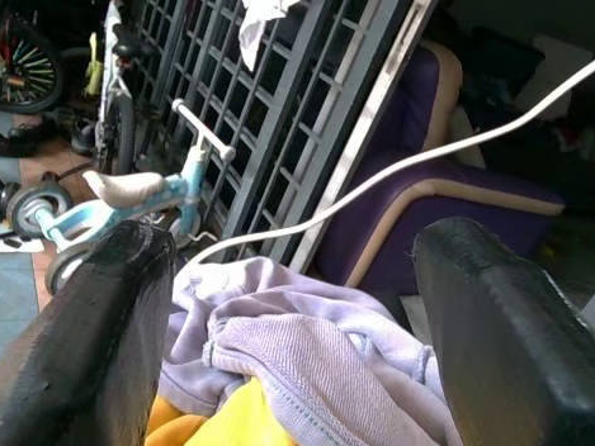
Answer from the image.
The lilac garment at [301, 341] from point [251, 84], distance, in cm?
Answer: 132.7 centimeters
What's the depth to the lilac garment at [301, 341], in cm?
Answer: 25.4 centimeters
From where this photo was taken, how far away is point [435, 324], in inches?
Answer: 4.0 inches
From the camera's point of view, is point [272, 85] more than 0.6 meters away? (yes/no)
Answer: yes
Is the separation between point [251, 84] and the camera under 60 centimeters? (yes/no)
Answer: no
